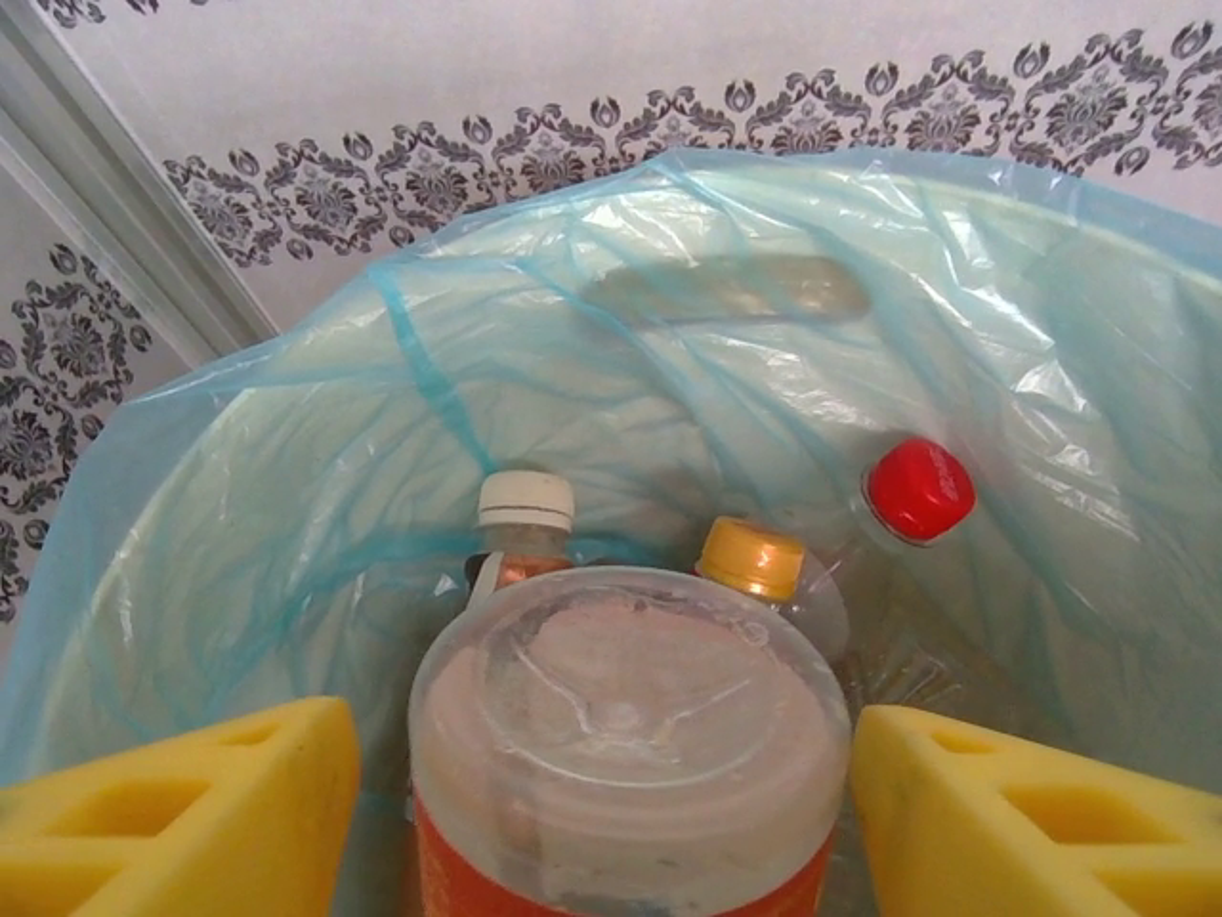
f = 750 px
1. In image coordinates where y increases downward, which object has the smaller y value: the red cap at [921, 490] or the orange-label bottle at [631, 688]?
the red cap
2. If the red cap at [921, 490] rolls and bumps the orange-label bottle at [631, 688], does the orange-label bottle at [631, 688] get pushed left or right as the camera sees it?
left
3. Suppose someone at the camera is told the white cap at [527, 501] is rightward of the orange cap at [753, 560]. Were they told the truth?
no
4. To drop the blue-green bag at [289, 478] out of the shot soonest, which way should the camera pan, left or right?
right
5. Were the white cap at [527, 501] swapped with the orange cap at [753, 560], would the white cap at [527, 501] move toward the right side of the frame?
yes
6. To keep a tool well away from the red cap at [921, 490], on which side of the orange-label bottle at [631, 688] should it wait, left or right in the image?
left
